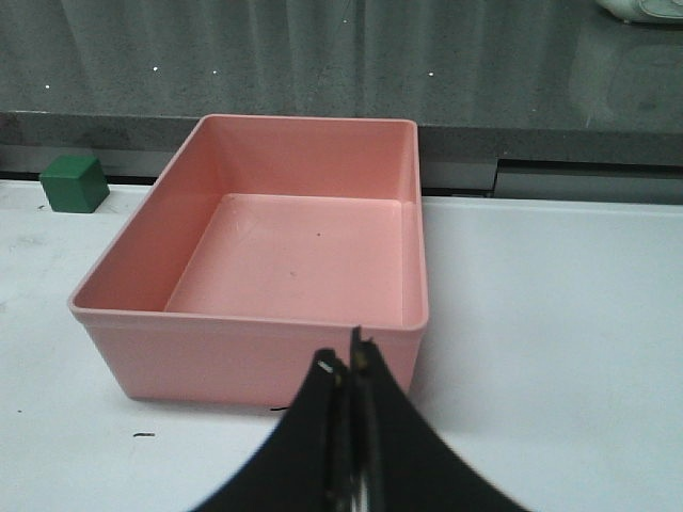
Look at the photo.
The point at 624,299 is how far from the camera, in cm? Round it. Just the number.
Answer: 50
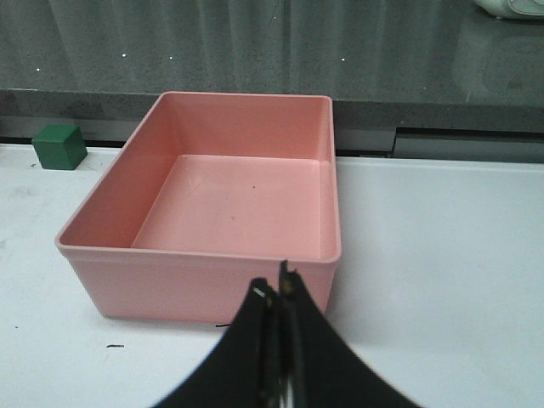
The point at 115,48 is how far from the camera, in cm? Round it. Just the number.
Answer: 76
